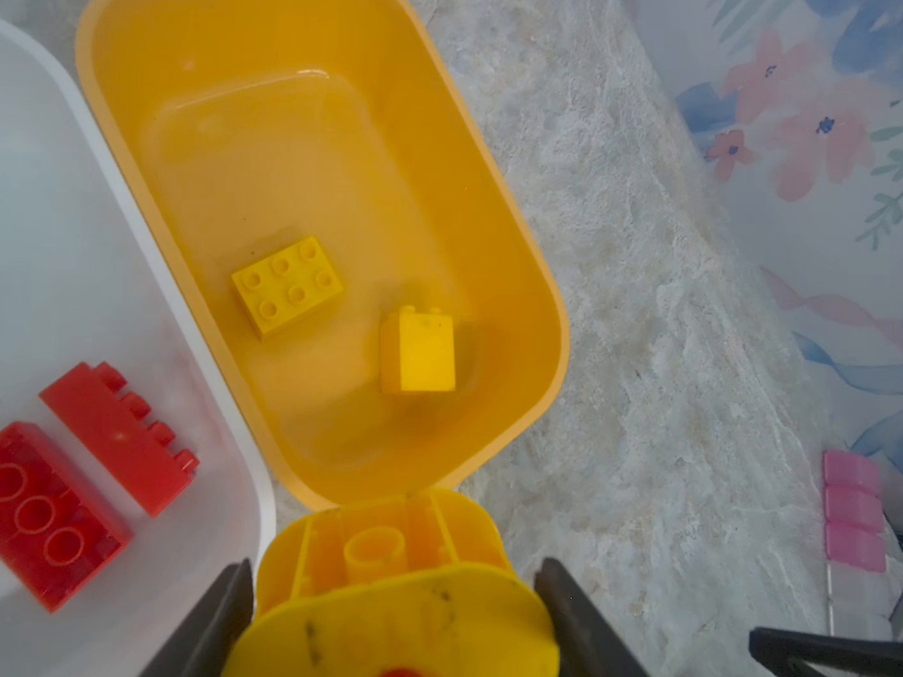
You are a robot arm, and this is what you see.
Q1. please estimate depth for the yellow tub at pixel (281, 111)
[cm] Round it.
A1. 26cm

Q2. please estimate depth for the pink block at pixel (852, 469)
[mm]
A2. 357mm

